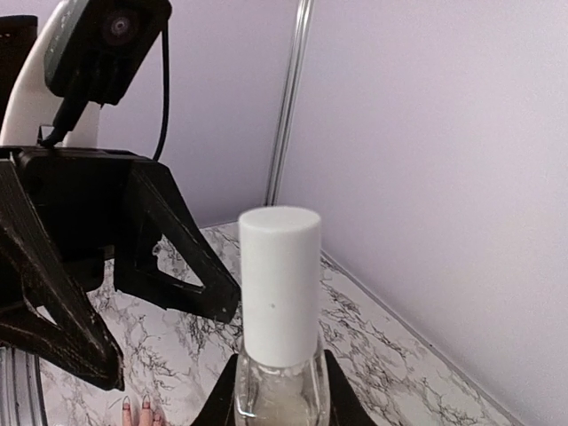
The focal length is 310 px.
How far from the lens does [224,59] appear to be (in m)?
0.710

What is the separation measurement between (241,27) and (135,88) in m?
0.312

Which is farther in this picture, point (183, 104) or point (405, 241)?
point (183, 104)

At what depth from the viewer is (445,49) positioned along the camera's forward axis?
47.9cm

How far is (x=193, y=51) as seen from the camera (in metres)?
0.652

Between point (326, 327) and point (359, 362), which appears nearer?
point (359, 362)

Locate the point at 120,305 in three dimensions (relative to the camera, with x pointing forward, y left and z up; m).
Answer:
(0.538, 0.311, -0.191)

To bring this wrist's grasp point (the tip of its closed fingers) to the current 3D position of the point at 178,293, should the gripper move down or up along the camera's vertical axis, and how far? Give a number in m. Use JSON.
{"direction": "up", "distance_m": 0.018}

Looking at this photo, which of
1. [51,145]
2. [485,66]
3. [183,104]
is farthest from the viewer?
[183,104]

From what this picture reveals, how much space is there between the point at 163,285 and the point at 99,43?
3.91 inches

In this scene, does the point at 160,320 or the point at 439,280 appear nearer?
the point at 160,320

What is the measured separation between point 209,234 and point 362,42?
0.629m

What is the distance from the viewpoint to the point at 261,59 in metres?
0.768

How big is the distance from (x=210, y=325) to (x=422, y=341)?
450 mm

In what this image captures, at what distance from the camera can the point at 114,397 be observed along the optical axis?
1.214 feet

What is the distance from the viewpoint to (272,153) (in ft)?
3.099

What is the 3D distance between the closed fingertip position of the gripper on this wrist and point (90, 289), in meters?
0.100

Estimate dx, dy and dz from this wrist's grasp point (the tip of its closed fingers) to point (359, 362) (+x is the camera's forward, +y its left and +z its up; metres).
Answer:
(0.423, -0.158, -0.237)

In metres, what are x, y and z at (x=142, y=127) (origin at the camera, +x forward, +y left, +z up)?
(0.667, 0.319, 0.198)

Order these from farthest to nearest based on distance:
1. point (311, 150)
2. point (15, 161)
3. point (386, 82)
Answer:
point (311, 150)
point (386, 82)
point (15, 161)

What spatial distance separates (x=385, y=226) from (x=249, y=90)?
50.3cm

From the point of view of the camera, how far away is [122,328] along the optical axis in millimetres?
492

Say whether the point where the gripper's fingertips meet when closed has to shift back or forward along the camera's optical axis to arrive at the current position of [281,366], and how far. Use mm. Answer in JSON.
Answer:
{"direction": "back", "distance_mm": 36}

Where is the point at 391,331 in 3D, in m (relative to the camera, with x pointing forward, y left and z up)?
(0.596, -0.251, -0.263)

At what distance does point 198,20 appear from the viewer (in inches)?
24.26

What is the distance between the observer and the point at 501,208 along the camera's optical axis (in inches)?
17.52

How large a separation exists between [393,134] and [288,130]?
364 mm
